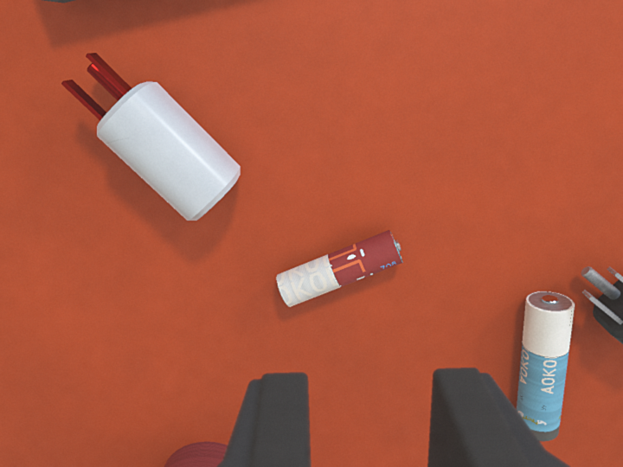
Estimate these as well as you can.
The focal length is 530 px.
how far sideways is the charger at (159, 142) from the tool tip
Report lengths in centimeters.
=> left by 6.0
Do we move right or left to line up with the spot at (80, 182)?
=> left
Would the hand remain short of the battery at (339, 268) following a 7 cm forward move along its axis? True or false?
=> true
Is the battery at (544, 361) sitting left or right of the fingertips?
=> right
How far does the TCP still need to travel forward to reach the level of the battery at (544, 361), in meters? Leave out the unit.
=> 0.106
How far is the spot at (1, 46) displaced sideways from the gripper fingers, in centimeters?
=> left by 12.2
